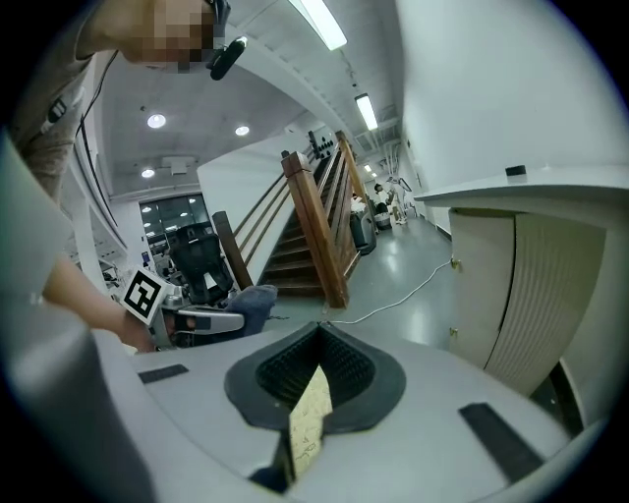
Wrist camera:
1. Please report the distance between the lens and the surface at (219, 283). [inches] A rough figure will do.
The depth is 56 inches.
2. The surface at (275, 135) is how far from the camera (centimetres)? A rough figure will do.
The camera is 500 centimetres from the surface at (275, 135).
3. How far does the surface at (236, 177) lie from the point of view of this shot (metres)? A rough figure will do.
The camera is 2.10 metres from the surface at (236, 177).
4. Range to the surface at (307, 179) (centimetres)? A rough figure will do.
101 centimetres, roughly.
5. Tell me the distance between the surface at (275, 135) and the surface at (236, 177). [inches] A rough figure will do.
roughly 179 inches
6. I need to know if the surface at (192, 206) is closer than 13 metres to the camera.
yes
